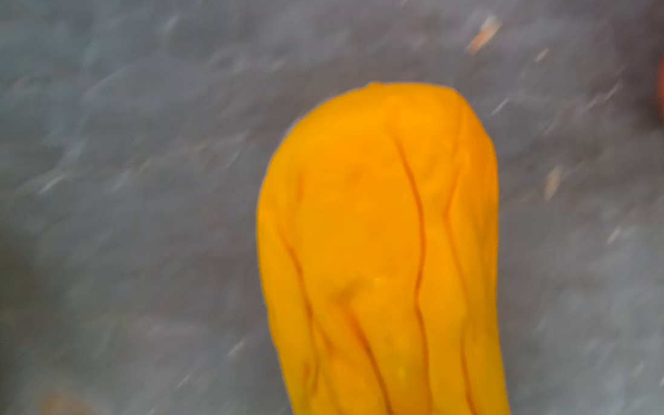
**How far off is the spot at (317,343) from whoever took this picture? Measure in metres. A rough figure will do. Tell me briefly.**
Close to 0.07 m.

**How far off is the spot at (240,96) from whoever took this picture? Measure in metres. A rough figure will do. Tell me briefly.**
Close to 0.12 m.

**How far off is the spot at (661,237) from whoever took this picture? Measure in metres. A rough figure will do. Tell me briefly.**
Close to 0.09 m.

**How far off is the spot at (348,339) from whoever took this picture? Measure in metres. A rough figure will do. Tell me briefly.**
Close to 0.07 m.

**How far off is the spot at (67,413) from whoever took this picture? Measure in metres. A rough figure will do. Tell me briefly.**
Close to 0.12 m.

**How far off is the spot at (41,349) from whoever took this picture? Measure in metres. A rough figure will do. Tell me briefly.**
Close to 0.12 m.

